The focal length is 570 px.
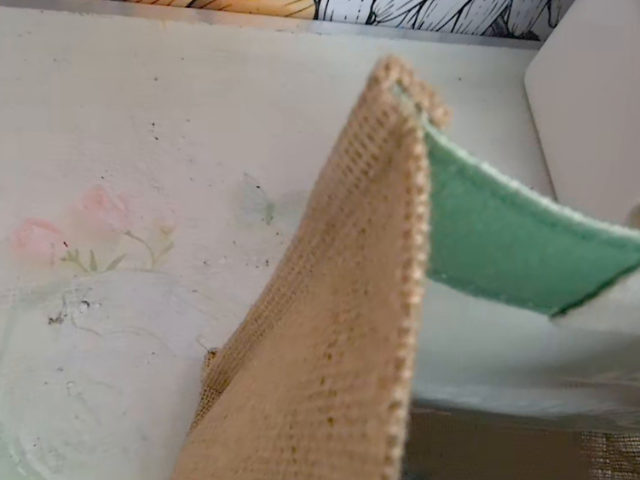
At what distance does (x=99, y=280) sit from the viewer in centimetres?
30.5

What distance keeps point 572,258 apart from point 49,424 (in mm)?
253

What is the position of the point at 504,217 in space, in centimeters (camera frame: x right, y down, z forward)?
(3.0, -0.3, 9.3)

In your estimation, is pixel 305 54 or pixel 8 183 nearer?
pixel 8 183

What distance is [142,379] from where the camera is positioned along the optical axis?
0.289 m

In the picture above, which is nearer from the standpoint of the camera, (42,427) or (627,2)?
(42,427)

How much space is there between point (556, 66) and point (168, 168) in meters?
0.283

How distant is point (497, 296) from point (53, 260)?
25.5 cm

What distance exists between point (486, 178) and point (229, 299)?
0.248m

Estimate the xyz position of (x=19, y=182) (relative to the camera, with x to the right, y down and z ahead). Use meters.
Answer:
(-0.160, -0.027, 0.315)

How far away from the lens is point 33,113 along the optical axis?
33.4cm

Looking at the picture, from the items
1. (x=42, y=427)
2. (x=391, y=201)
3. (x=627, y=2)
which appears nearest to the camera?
(x=391, y=201)

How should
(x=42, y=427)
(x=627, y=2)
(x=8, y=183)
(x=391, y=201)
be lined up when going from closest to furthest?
(x=391, y=201) → (x=42, y=427) → (x=8, y=183) → (x=627, y=2)

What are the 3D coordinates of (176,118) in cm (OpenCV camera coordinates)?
(-8.7, -6.7, 36.0)

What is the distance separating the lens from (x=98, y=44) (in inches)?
14.37

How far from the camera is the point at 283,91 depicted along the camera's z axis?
0.391 meters

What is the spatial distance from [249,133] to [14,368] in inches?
7.27

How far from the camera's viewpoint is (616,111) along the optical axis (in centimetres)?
37.0

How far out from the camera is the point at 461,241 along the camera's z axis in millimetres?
100

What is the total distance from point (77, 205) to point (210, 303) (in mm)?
87

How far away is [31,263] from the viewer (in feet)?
0.978

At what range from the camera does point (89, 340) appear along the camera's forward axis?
29.0cm

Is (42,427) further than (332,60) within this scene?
No
